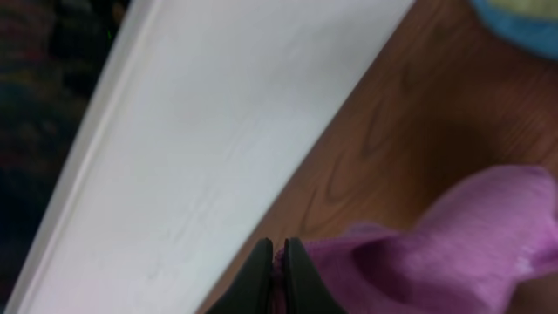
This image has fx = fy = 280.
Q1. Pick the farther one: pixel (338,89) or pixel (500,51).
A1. Pixel (338,89) is deeper.

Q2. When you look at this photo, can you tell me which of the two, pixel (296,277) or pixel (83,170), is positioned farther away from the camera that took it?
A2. My answer is pixel (83,170).

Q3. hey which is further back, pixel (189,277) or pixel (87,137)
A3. My answer is pixel (189,277).

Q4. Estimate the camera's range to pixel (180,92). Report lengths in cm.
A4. Estimated at 43.7 cm.

